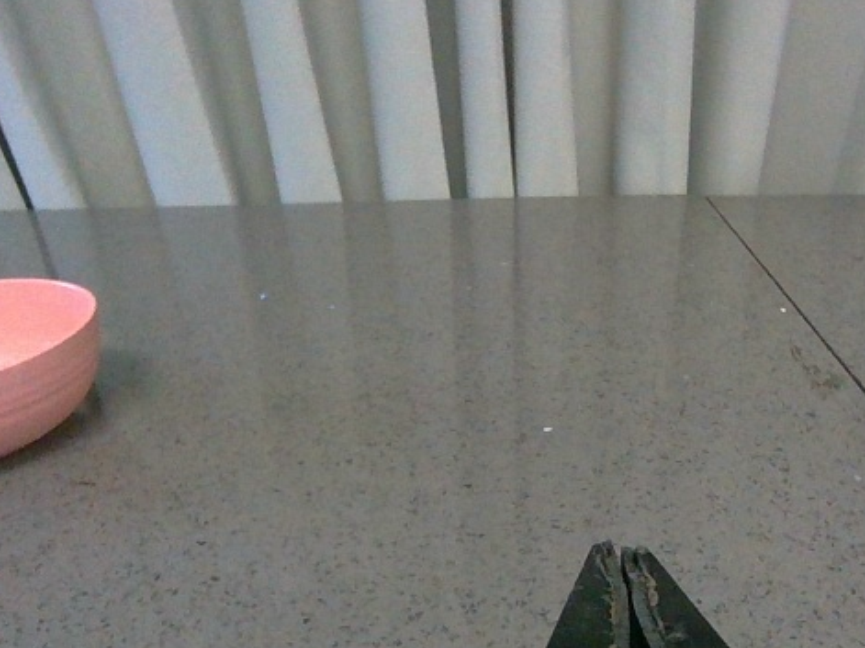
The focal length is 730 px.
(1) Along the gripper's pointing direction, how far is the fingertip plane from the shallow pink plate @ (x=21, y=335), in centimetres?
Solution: 28.4 cm
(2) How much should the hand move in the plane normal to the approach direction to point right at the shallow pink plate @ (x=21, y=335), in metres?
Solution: left: 0.290 m / down: 0.099 m
